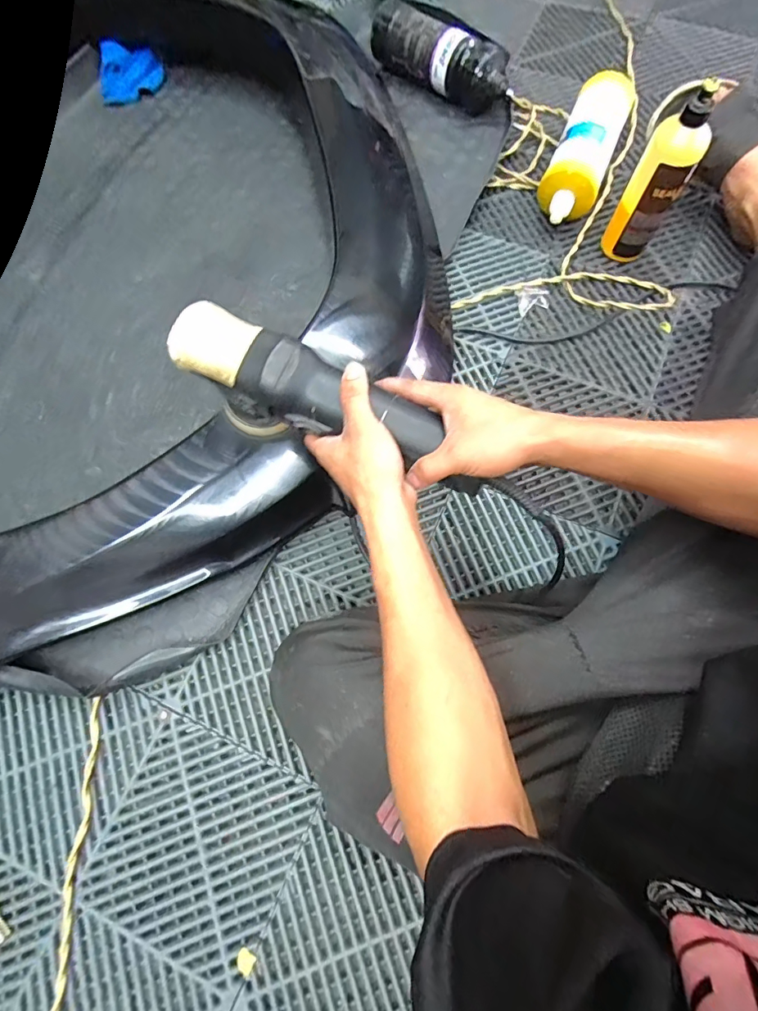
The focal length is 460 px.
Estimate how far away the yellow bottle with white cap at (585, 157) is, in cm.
70.6
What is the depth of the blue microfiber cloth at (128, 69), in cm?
84.9
